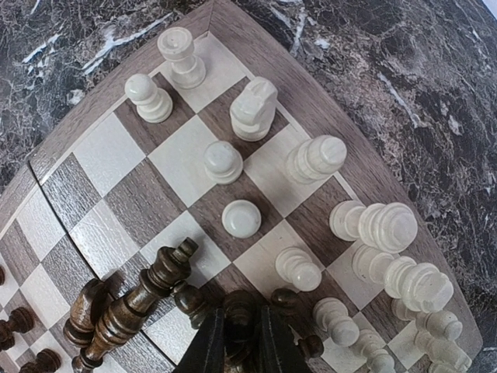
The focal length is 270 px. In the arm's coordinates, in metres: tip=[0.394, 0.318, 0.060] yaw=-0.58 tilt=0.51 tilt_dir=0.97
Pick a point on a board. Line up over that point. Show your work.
Board: at (114, 188)
Where the gripper would land: (241, 311)
Gap right in the image ≈ -0.059 m
Gap up in the image ≈ 0.052 m
Image right, in the arm's axes = (cos(yaw), sin(yaw)) = (cos(-0.58), sin(-0.58)) = (0.836, -0.548)
Image up, in the arm's axes = (-sin(yaw), cos(yaw)) = (0.548, 0.836)
Move = gap right * image right + gap up * image up = -0.059 * (0.836, -0.548) + 0.052 * (0.548, 0.836) = (-0.021, 0.076) m
Target = tip + move = (0.394, 0.318) + (-0.021, 0.076) = (0.373, 0.394) m
Length of the move = sqrt((-0.021)^2 + 0.076^2) = 0.079 m
Lined up to begin with (within 0.02 m)? 0.079 >= 0.02, so no
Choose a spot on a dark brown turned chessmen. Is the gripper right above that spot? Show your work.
Dark brown turned chessmen: at (119, 322)
Where the gripper would land: (241, 311)
Gap right in the image ≈ -0.052 m
Gap up in the image ≈ -0.006 m
Image right, in the arm's axes = (cos(yaw), sin(yaw)) = (cos(-0.58), sin(-0.58)) = (0.836, -0.548)
Image up, in the arm's axes = (-sin(yaw), cos(yaw)) = (0.548, 0.836)
Move = gap right * image right + gap up * image up = -0.052 * (0.836, -0.548) + (-0.006) * (0.548, 0.836) = (-0.047, 0.023) m
Target = tip + move = (0.394, 0.318) + (-0.047, 0.023) = (0.347, 0.341) m
Length of the move = sqrt((-0.047)^2 + 0.023^2) = 0.052 m
Lined up (within 0.02 m)? 0.052 >= 0.02, so no
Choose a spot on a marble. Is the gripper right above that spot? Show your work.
Marble: at (408, 66)
Where the gripper would land: (241, 311)
Gap right in the image ≈ 0.114 m
Gap up in the image ≈ 0.136 m
Image right, in the arm's axes = (cos(yaw), sin(yaw)) = (cos(-0.58), sin(-0.58)) = (0.836, -0.548)
Image up, in the arm's axes = (-sin(yaw), cos(yaw)) = (0.548, 0.836)
Move = gap right * image right + gap up * image up = 0.114 * (0.836, -0.548) + 0.136 * (0.548, 0.836) = (0.170, 0.051) m
Target = tip + move = (0.394, 0.318) + (0.170, 0.051) = (0.564, 0.369) m
Length of the move = sqrt(0.170^2 + 0.051^2) = 0.177 m
Lined up (within 0.02 m)? 0.177 >= 0.02, so no
